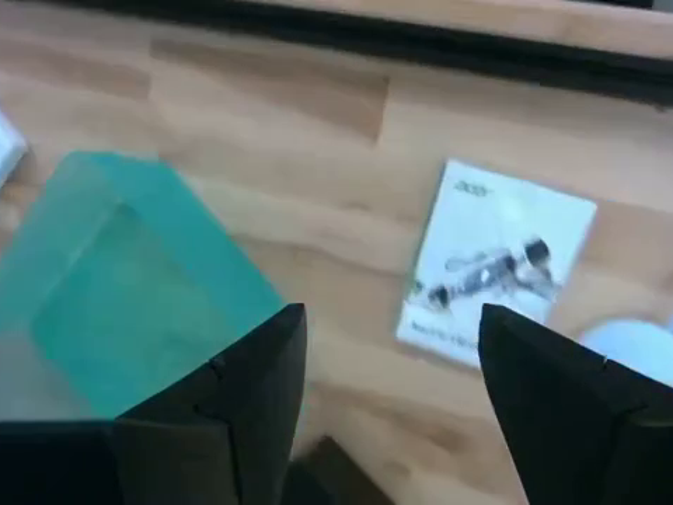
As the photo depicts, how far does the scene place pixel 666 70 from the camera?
208 millimetres

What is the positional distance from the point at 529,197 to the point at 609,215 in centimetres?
4.8

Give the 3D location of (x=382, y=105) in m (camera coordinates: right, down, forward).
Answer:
(0.028, -0.089, 0.276)

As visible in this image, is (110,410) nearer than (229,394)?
No

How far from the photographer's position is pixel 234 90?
0.306 m

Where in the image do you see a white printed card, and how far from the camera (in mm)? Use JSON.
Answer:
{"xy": [501, 267], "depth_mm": 260}

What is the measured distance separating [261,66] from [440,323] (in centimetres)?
20.0

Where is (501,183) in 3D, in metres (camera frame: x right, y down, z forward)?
(0.092, -0.039, 0.249)

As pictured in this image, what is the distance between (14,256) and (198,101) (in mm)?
177

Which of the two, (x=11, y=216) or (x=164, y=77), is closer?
(x=164, y=77)

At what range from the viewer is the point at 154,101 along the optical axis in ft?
1.080

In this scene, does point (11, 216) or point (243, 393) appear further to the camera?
point (11, 216)

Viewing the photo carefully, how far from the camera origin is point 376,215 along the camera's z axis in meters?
0.294

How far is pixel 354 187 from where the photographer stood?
295 mm

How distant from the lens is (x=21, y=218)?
401 millimetres

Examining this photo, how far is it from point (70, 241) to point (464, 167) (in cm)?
31.7

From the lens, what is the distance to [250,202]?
0.323m

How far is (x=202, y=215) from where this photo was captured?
33.8cm
